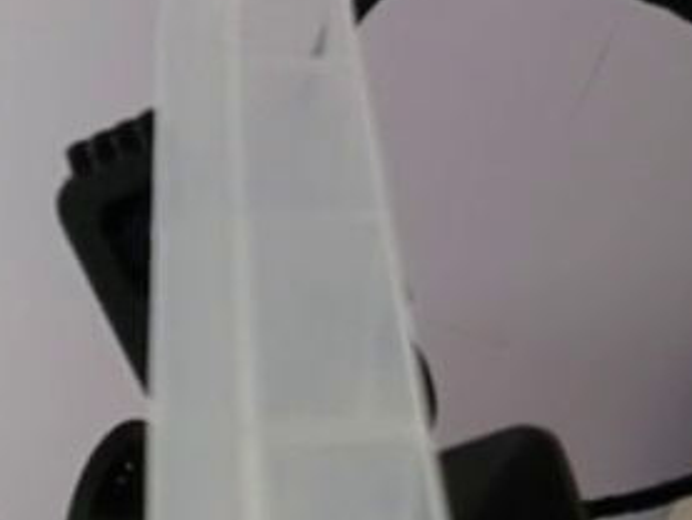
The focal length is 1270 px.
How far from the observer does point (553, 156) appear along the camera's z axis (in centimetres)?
83.7

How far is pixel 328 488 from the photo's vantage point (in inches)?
3.70

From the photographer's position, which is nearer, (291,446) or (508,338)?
(291,446)

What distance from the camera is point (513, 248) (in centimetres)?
83.4

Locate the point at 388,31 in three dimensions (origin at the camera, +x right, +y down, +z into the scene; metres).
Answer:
(0.028, -0.150, 0.830)

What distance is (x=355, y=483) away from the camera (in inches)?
3.71

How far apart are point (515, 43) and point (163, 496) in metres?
0.77

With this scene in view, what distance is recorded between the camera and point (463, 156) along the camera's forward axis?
32.78 inches

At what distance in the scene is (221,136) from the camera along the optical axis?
0.12 m

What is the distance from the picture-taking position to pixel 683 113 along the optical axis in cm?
84.4

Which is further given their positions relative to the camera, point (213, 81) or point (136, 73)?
point (136, 73)

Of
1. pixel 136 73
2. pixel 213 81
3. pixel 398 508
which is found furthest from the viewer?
pixel 136 73

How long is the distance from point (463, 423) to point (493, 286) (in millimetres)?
92

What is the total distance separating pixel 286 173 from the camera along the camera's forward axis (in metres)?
0.12

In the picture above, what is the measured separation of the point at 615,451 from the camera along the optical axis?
0.83 meters

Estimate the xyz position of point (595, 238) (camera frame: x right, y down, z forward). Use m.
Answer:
(0.165, -0.014, 0.837)

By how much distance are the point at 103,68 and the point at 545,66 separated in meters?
0.29

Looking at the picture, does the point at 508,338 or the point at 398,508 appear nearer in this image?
the point at 398,508

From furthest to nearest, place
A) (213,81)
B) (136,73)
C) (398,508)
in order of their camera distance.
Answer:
(136,73), (213,81), (398,508)

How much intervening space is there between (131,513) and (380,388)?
22.3 centimetres

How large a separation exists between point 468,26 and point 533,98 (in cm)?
6.5

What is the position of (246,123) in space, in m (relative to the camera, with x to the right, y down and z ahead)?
(-0.010, -0.014, 0.126)

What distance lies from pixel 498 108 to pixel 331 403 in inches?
29.54
